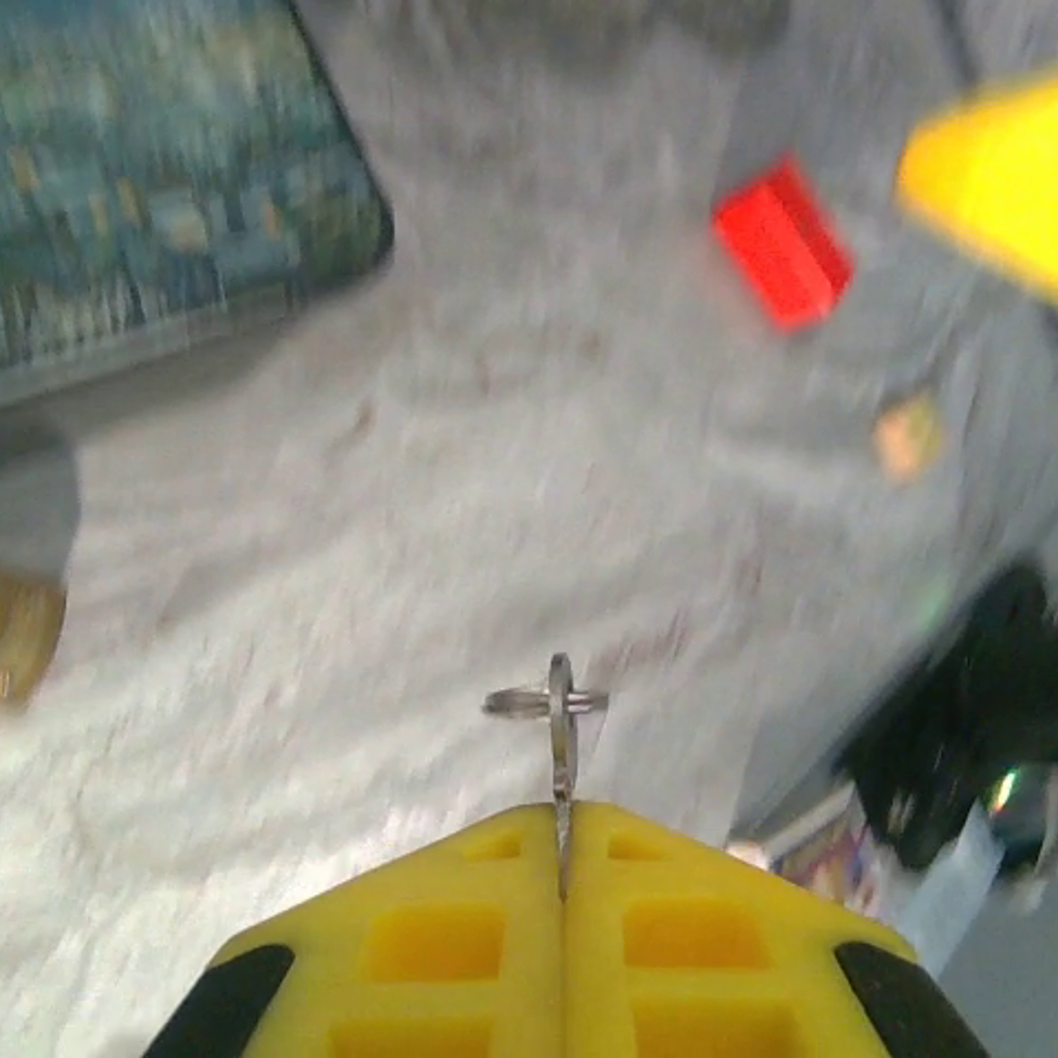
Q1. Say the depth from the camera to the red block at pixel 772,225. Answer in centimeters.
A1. About 35.6 centimeters from the camera.

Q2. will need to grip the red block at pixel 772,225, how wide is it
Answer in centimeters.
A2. About 3.9 centimeters across.

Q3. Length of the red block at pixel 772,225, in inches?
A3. close to 2.4 inches

